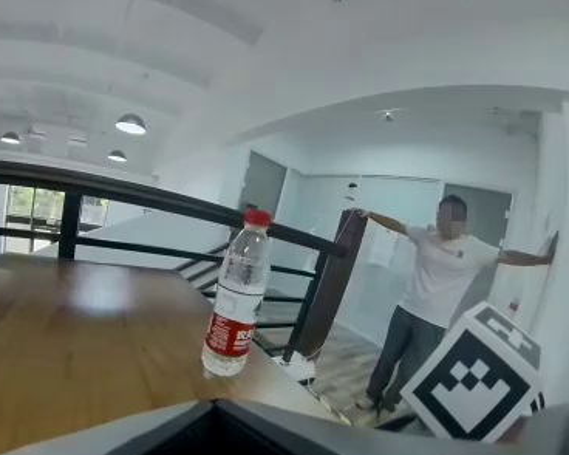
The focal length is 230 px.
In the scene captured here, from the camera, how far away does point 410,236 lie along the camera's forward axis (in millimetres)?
1699

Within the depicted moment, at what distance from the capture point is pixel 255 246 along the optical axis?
0.288 m

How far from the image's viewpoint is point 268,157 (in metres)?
4.232

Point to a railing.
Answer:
[17, 183]

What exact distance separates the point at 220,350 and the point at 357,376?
2.399 m

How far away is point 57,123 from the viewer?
11.670ft

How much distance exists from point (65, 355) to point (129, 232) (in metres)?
1.989

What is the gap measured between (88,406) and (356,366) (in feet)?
9.116

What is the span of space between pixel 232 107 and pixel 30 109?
14.259 ft

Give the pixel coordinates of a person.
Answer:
(433, 285)

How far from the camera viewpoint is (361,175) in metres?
4.082

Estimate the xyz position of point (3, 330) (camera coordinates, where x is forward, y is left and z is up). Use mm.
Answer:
(143, 363, -115)

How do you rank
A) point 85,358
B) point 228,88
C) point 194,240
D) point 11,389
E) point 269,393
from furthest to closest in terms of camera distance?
point 228,88
point 194,240
point 269,393
point 85,358
point 11,389

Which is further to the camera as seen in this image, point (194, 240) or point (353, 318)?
point (353, 318)

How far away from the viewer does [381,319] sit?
341.7 centimetres

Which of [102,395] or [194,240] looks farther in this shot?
[194,240]

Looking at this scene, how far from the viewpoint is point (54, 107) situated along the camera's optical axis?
3287 millimetres

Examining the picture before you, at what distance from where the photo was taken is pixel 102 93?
11.701 ft

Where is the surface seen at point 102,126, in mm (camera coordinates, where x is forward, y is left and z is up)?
(4194, 3767, 2536)
